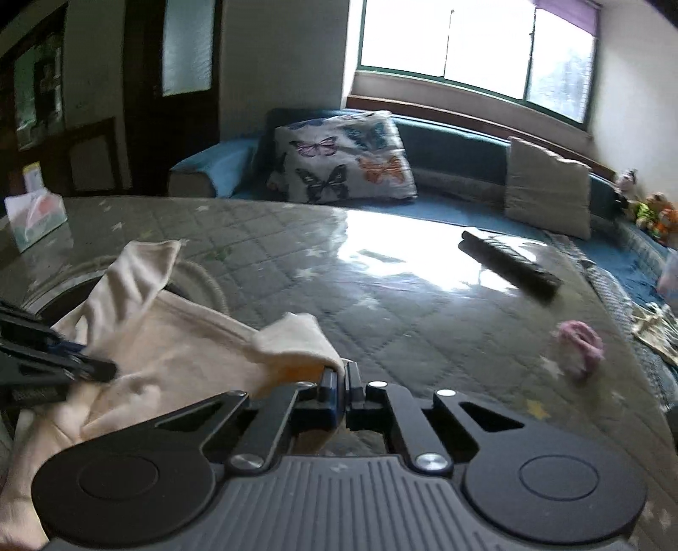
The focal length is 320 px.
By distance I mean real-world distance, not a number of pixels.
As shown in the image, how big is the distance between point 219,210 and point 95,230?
0.23 m

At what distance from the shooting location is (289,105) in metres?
1.34

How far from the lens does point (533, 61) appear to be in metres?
1.43

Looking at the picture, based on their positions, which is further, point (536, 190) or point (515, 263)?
point (536, 190)

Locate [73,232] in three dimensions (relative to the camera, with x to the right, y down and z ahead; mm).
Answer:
(-458, -109, 390)

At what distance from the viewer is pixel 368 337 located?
26.7 centimetres

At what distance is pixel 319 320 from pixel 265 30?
1623 millimetres

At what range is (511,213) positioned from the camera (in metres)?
1.30

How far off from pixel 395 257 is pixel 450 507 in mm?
338

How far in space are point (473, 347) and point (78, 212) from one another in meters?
0.70

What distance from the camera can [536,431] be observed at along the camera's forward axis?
6.2 centimetres

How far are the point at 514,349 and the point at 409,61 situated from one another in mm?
2200

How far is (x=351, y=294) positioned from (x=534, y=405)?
0.655 feet

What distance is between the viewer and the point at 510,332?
28.0 centimetres

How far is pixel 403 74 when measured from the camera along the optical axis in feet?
5.73

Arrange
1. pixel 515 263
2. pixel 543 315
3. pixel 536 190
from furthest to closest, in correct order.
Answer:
pixel 536 190
pixel 515 263
pixel 543 315

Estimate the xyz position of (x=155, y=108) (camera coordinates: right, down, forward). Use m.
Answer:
(-1.157, -1.170, 1.465)

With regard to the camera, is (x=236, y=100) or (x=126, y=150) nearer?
(x=236, y=100)

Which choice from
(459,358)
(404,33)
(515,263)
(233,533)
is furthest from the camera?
(404,33)

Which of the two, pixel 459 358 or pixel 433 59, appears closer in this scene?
pixel 459 358

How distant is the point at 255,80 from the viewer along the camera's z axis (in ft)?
4.21

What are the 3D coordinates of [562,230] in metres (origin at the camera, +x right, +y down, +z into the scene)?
(1.078, -0.318, 1.240)

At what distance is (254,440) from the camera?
6.5 cm
